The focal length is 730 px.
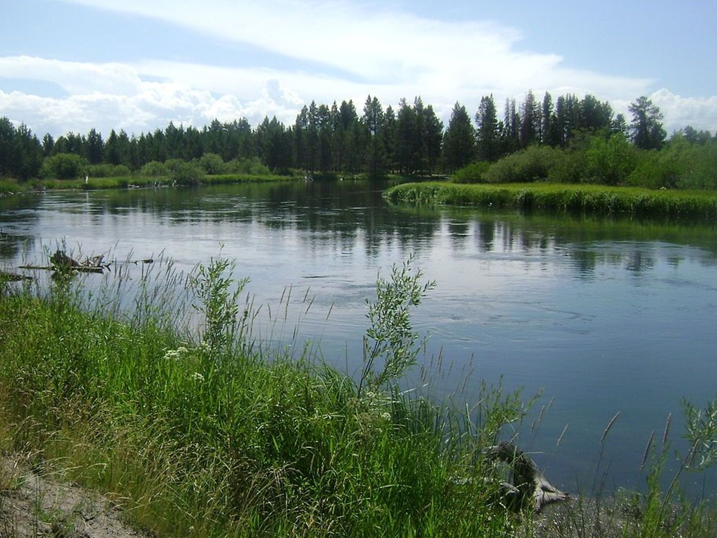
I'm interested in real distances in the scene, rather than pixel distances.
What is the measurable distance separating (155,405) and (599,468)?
4.89 metres

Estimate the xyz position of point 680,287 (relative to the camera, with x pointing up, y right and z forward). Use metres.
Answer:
(-0.48, 8.30, 18.77)

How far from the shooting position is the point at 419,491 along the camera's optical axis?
518 cm

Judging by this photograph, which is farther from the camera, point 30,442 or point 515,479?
point 515,479

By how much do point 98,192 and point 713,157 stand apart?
60.9 m

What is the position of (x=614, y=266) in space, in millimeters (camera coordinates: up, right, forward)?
(88, 7850, 22336)

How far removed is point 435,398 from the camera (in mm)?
8844

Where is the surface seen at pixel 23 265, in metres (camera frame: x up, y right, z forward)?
(0.07, -7.23, 15.58)

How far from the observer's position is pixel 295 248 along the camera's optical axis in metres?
26.5

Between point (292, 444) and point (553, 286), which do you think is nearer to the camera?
point (292, 444)

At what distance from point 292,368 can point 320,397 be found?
150cm

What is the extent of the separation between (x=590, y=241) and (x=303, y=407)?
2473 centimetres

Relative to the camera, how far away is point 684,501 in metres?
5.50

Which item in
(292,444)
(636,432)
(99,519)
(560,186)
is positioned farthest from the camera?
(560,186)

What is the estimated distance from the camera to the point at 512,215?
41767 millimetres

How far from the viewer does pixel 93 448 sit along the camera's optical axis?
17.4 feet

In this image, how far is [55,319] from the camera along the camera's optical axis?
8075 mm

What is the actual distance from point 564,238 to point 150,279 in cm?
1875

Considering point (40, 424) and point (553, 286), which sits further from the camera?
point (553, 286)

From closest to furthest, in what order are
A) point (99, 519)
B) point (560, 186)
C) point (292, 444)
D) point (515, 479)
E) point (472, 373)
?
1. point (99, 519)
2. point (292, 444)
3. point (515, 479)
4. point (472, 373)
5. point (560, 186)

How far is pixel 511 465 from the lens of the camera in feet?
18.9

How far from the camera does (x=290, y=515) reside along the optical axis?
5123 mm

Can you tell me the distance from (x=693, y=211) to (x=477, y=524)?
1511 inches
